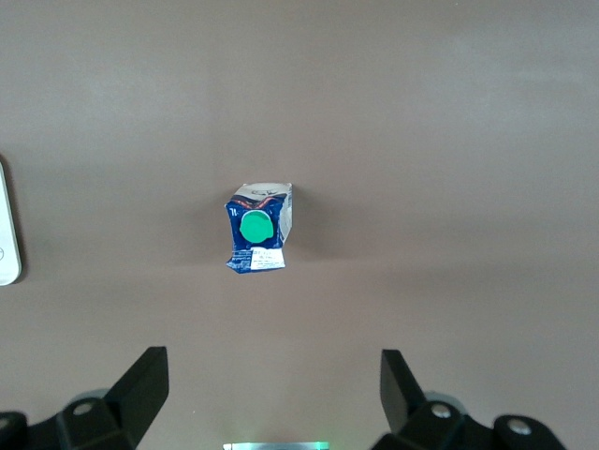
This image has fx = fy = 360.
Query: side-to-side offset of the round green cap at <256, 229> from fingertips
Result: Just about 1.3 in to the left.
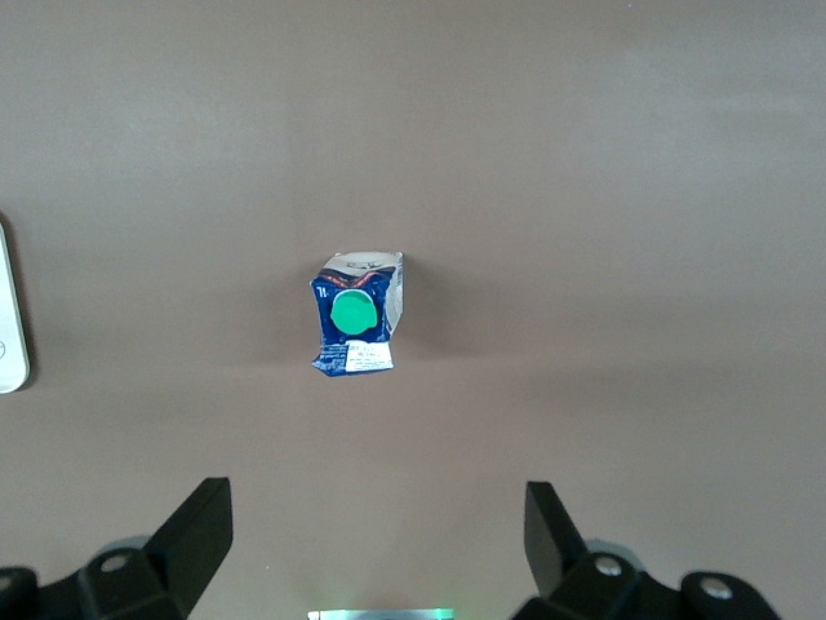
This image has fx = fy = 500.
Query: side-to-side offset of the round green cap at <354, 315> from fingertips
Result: Just about 1.3 in to the left.
